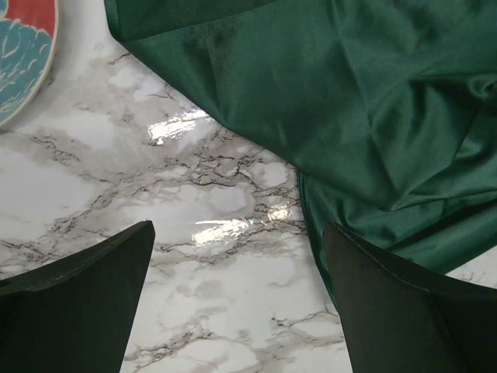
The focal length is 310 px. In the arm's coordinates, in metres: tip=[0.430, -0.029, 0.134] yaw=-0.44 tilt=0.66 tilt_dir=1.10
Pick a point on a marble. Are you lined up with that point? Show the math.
Marble: at (109, 151)
Where the gripper would land if lowered vertically: (239, 183)
Error right in the picture ≈ -0.107 m
Error up in the picture ≈ 0.028 m
Picture right, in the arm's axes = (cos(yaw), sin(yaw)) = (cos(-0.44), sin(-0.44)) = (0.905, -0.426)
Picture up, in the arm's axes = (-sin(yaw), cos(yaw)) = (0.426, 0.905)
Move = error right × picture right + error up × picture up = -0.107 × (0.905, -0.426) + 0.028 × (0.426, 0.905) = (-0.085, 0.071) m
Goal = tip + move = (0.430, -0.029) + (-0.085, 0.071) = (0.345, 0.042) m
Length of the move = √((-0.085)² + 0.071²) = 0.111 m
Lined up (within 0.02 m)? 0.111 ≥ 0.02, so no
